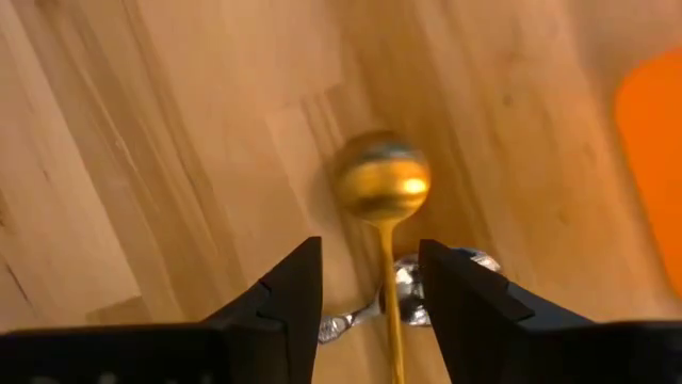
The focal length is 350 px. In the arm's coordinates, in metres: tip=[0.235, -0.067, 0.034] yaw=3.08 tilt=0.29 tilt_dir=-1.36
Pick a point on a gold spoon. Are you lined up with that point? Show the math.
Gold spoon: pixel (381, 183)
Spot straight below the gripper: (378, 229)
Gap right in the image ~ 0.001 m
Gap up in the image ~ 0.019 m
Image right, in the arm's axes = (cos(yaw), sin(yaw)) = (cos(3.08), sin(3.08)) = (-0.998, 0.062)
Image up, in the arm's axes = (-sin(yaw), cos(yaw)) = (-0.062, -0.998)
Move = gap right * image right + gap up * image up = 0.001 * (-0.998, 0.062) + 0.019 * (-0.062, -0.998) = (-0.002, -0.019) m
Goal = tip + move = (0.235, -0.067) + (-0.002, -0.019) = (0.233, -0.086) m
Distance to move = sqrt((-0.002)**2 + (-0.019)**2) = 0.019 m
Lined up (within 0.02 m)? 0.019 < 0.02, so yes
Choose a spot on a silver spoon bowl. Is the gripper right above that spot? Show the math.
Silver spoon bowl: pixel (411, 288)
Spot straight below the gripper: (378, 229)
Gap right in the image ~ 0.015 m
Gap up in the image ~ -0.028 m
Image right, in the arm's axes = (cos(yaw), sin(yaw)) = (cos(3.08), sin(3.08)) = (-0.998, 0.062)
Image up, in the arm's axes = (-sin(yaw), cos(yaw)) = (-0.062, -0.998)
Move = gap right * image right + gap up * image up = 0.015 * (-0.998, 0.062) + (-0.028) * (-0.062, -0.998) = (-0.013, 0.029) m
Goal = tip + move = (0.235, -0.067) + (-0.013, 0.029) = (0.222, -0.038) m
Distance to move = sqrt((-0.013)**2 + 0.029**2) = 0.032 m
Lined up (within 0.02 m)? 0.032 >= 0.02, so no
